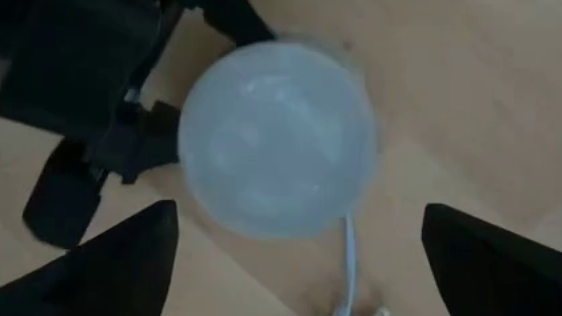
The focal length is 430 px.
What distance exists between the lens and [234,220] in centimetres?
13.9

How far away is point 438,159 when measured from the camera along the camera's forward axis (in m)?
0.27

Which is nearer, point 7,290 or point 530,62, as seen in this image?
point 7,290

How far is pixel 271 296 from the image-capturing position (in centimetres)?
28.5

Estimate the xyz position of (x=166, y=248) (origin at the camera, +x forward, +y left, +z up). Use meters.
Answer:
(0.094, 0.025, -0.020)

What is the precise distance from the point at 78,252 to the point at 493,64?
0.828ft

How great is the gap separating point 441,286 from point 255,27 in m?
0.13

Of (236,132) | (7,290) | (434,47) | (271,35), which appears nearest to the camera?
(7,290)

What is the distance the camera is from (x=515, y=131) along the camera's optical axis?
0.865ft

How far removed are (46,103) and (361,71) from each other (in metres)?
0.18

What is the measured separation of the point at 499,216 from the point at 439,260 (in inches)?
7.74

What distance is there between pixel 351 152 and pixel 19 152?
0.24 meters

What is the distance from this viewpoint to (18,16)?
0.11 m

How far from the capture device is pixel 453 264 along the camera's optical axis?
0.10m

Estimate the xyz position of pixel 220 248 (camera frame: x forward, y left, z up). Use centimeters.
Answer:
(27.9, 3.9, -5.8)

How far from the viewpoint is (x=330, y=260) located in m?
0.28

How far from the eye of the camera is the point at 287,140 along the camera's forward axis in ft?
0.41

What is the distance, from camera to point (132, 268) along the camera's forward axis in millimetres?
77

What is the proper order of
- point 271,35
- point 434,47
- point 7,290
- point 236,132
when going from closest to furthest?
point 7,290 < point 236,132 < point 271,35 < point 434,47

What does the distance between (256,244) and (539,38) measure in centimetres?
20.8

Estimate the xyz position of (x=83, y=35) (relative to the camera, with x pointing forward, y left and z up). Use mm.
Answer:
(117, 55, 34)

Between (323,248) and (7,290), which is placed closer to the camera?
(7,290)
